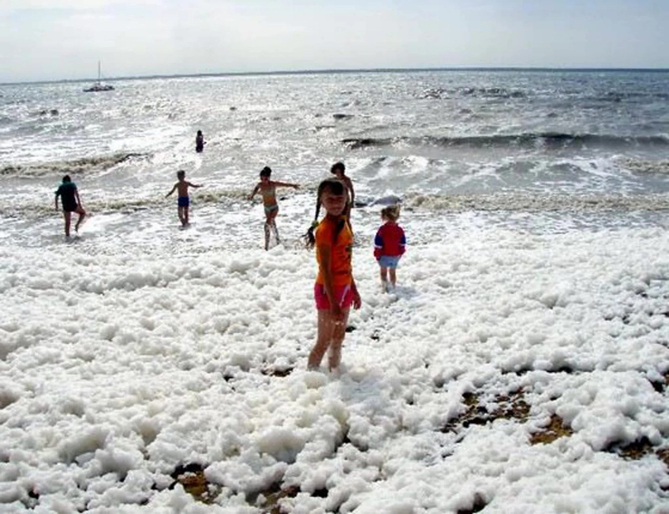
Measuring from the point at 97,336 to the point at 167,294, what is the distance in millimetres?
1467

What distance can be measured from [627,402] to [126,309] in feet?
19.2

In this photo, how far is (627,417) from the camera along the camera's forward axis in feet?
15.4

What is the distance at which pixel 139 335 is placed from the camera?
6891 millimetres

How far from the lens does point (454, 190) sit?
22.8 m

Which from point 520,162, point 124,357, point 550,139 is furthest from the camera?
point 550,139

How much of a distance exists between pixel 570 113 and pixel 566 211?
125 feet

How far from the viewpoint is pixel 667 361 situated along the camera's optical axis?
555cm

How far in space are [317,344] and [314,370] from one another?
262mm

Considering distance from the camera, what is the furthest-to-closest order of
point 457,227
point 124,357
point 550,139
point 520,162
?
point 550,139 > point 520,162 > point 457,227 > point 124,357

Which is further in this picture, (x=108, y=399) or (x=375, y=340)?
(x=375, y=340)

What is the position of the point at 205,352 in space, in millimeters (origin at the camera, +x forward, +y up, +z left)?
(6699, -1068, 1445)

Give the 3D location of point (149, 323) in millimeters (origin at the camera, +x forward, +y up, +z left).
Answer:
(7301, -820, 2264)

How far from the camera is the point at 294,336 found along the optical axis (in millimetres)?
7121

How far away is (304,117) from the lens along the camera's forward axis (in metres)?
57.8

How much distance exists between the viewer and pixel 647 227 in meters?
16.2

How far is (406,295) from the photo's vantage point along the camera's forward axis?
8336 millimetres

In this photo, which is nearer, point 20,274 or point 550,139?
point 20,274

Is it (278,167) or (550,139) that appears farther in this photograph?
(550,139)

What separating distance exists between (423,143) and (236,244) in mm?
24076

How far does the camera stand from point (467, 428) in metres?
5.05

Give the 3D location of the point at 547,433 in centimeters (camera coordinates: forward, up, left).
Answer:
(478, -141, -171)

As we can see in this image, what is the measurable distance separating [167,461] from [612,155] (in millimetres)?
31573
